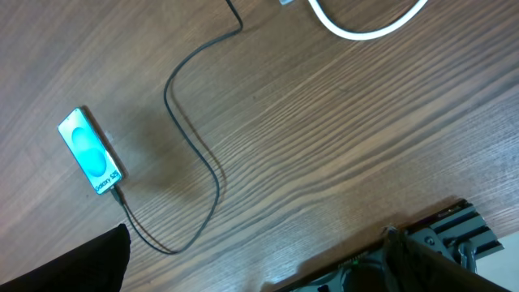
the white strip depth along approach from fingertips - 27.2 centimeters.
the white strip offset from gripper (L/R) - Right 11.4 centimeters.
